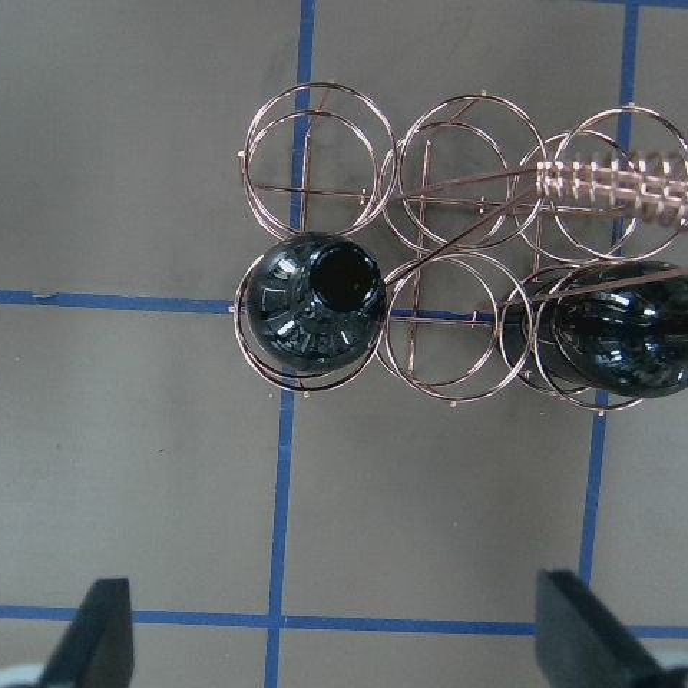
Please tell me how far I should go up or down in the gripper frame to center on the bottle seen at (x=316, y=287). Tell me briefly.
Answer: You'd move 0.072 m up.
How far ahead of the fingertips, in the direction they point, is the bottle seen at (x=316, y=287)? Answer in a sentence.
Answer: The axial distance from the jaws to the bottle seen at (x=316, y=287) is 0.082 m.
